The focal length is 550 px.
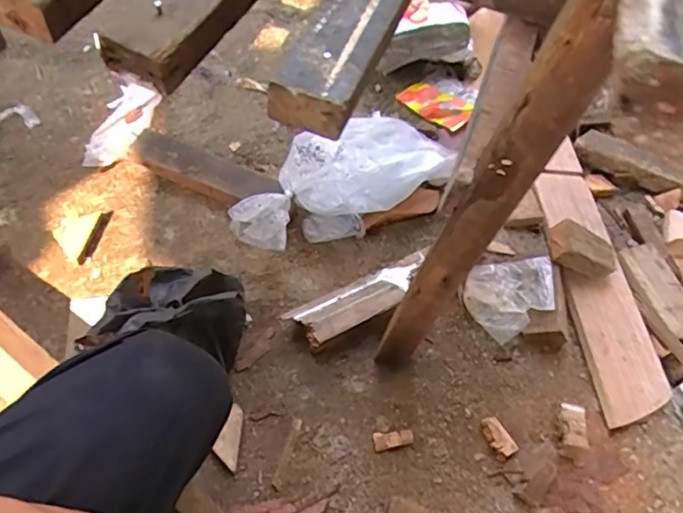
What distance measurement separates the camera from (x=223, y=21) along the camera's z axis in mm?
455

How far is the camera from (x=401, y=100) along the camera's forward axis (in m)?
1.080

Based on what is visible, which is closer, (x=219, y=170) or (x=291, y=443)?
(x=291, y=443)

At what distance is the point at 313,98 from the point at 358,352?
1.468 feet

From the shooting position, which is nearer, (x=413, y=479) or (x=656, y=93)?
(x=656, y=93)

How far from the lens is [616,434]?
2.412ft

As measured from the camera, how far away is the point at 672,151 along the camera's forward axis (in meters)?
0.175

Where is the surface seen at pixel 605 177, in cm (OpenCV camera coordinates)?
(49.6, -14.8, 103.3)

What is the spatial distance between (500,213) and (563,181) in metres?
0.577

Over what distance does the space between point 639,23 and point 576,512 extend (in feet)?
2.196

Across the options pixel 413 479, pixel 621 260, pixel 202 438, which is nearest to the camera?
pixel 202 438

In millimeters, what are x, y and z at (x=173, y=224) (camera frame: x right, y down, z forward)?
(-257, -49, 841)

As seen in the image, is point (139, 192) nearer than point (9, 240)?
No

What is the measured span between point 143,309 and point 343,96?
38.3cm

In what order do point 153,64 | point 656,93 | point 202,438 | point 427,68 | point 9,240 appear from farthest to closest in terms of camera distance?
1. point 427,68
2. point 9,240
3. point 202,438
4. point 153,64
5. point 656,93

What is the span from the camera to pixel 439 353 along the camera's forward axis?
772mm

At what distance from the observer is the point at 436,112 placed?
1076 mm

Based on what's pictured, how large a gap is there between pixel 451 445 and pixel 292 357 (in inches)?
9.27

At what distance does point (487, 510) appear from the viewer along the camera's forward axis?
0.664 m

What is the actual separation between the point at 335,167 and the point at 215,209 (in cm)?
21.5

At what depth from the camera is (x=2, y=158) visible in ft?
2.781

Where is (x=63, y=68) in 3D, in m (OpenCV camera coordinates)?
(-0.520, -0.352, 1.029)

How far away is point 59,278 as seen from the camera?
0.762 meters
